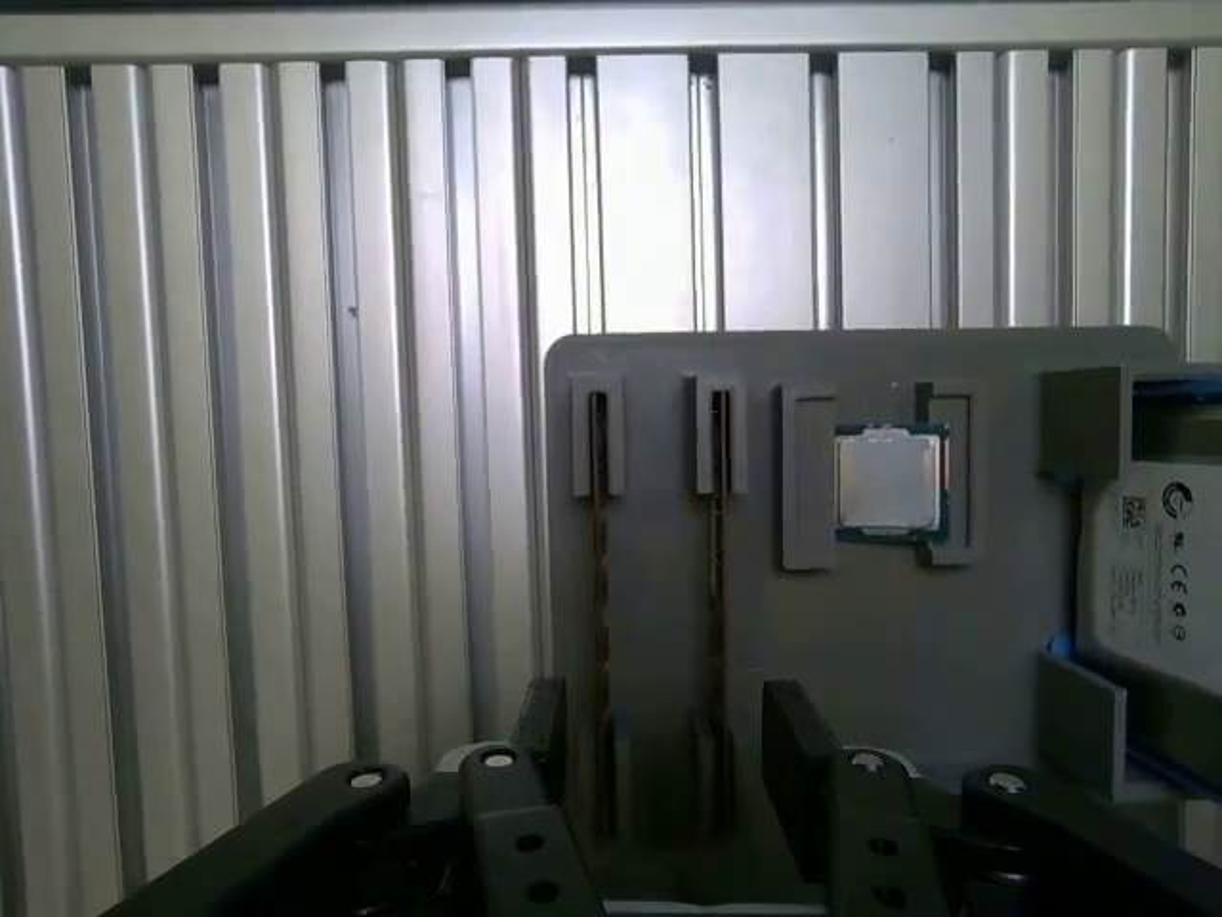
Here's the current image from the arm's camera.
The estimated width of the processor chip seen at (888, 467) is 0.033 m.
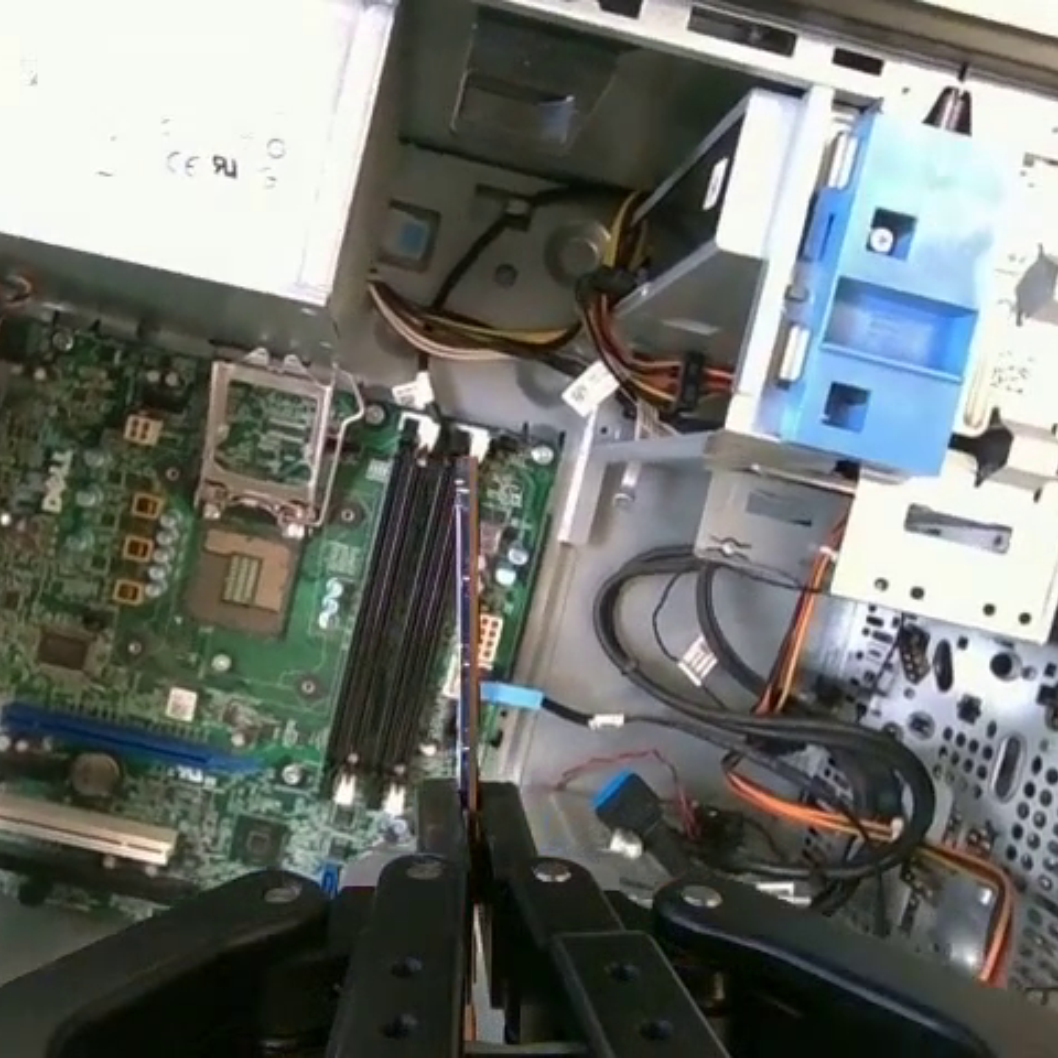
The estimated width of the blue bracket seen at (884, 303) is 0.044 m.
